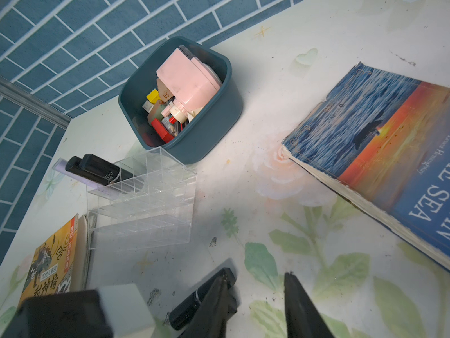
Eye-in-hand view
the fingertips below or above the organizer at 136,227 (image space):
below
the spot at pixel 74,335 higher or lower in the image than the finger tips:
lower
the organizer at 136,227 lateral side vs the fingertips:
left
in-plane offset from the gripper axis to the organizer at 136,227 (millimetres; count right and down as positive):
-183, 114
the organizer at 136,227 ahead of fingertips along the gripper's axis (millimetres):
170
